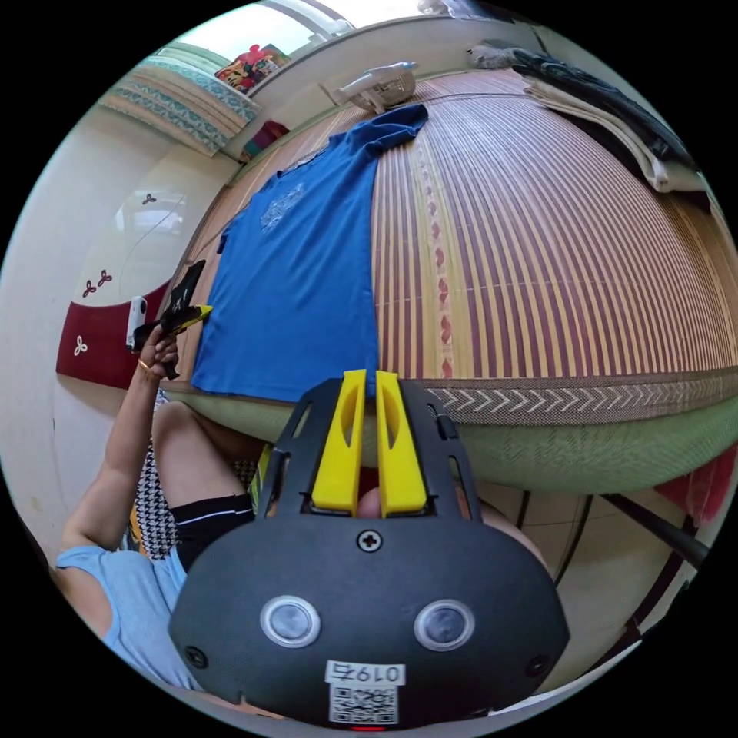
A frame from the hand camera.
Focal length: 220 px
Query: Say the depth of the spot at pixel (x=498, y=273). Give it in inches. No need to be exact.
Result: It's about 9 in away.
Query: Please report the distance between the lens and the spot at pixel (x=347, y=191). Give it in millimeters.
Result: The depth is 383 mm.
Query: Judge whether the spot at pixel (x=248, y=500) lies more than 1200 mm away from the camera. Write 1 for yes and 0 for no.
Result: 0
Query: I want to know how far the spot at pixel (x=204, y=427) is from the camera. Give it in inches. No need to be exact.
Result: Depth: 28 in.
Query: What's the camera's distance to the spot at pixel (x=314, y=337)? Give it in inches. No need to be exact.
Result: Its depth is about 13 in.
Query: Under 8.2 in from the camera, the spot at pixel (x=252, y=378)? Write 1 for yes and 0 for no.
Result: 0
